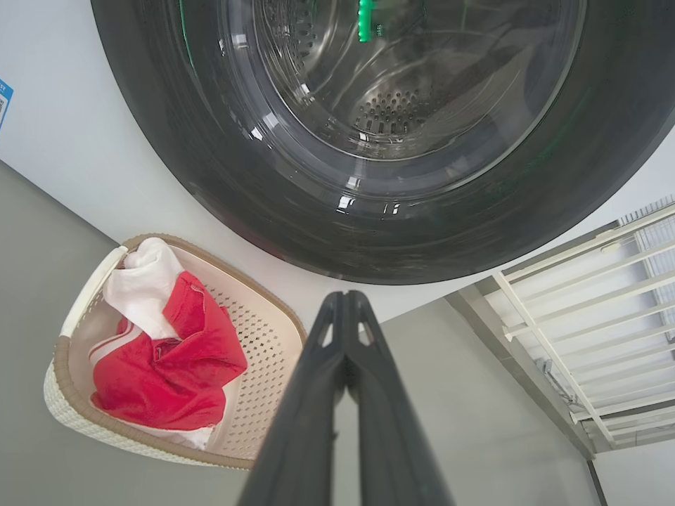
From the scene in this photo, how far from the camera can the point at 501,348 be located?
1.687 m

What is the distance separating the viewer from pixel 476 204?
366 millimetres

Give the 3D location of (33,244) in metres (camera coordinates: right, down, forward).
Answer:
(-0.402, -0.011, 0.451)

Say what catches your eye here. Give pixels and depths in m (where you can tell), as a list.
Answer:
- white railing (633, 294)
- door (288, 203): 0.391 m

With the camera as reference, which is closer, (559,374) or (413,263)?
(413,263)

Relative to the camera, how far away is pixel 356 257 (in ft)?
1.349

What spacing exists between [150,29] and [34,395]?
0.403 metres

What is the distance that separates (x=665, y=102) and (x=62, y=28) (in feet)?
1.788

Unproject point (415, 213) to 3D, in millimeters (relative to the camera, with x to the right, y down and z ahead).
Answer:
(89, -43, 386)

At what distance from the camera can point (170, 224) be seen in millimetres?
468

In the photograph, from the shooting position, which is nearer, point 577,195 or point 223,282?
point 577,195

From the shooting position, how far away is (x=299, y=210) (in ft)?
1.293

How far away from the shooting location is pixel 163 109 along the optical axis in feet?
1.103

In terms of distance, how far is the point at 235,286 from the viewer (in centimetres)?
50.7

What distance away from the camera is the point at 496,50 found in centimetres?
32.2

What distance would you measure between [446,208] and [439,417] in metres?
0.918

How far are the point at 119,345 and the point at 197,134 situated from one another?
0.254 meters

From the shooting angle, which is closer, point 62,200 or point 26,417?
point 26,417
